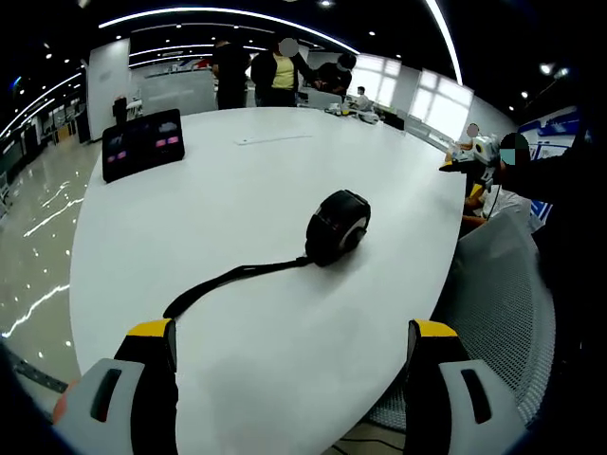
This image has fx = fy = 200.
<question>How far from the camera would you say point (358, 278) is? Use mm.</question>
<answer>about 253 mm</answer>
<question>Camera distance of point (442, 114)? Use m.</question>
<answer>about 3.322 m</answer>
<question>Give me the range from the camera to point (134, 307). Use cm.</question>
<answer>about 15.9 cm</answer>
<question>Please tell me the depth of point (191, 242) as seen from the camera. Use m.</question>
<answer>about 0.246 m</answer>
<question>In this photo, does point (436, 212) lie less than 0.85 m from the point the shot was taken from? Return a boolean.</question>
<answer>true</answer>
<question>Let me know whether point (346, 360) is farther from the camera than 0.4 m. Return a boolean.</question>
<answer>false</answer>
